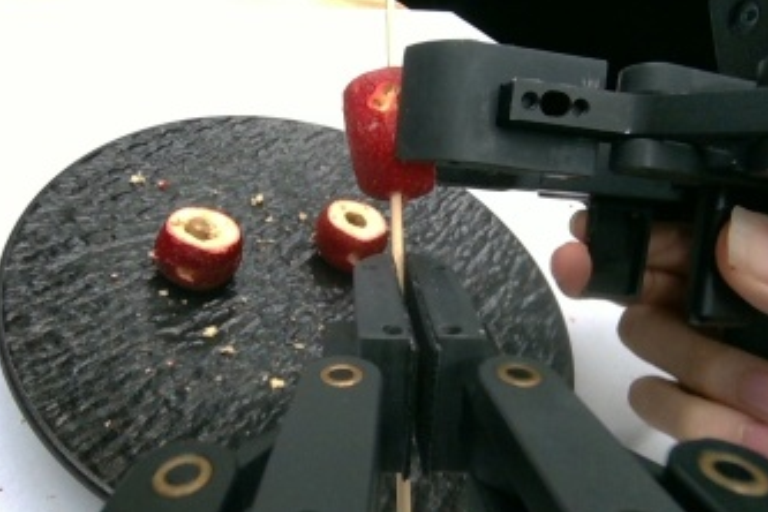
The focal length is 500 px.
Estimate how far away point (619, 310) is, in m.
0.260
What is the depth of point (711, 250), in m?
0.116
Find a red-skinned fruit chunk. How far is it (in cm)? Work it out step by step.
Position in the image: (197, 247)
Edges: (153, 249), (241, 249)
Size in the image = 241 - 153 = 88 px
Real size ~ 3.0 cm
Depth = focal length * real size / size in the image = 500 * 3.0 / 88 = 17.0 cm
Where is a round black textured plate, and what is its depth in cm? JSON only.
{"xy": [128, 384], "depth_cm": 14.5}
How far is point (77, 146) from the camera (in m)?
0.237
